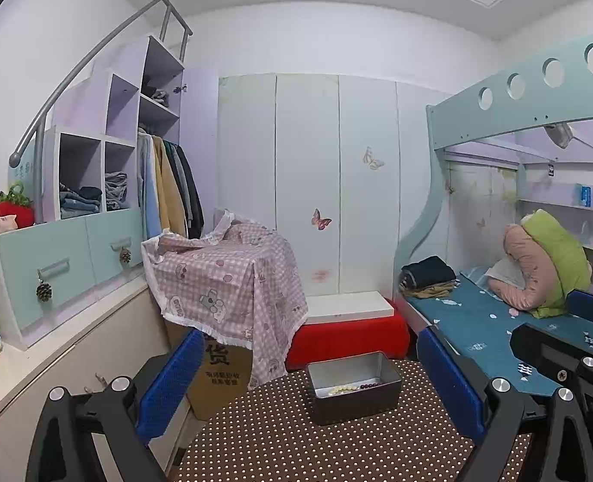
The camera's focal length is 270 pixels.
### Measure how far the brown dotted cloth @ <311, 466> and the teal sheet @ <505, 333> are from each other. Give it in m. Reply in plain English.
Looks like 1.19 m.

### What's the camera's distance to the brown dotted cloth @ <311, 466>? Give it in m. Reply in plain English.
Around 0.27 m.

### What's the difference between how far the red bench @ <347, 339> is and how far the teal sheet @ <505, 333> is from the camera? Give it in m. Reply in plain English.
The gap is 0.49 m.

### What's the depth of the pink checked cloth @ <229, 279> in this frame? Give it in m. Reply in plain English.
I'd say 0.92 m.

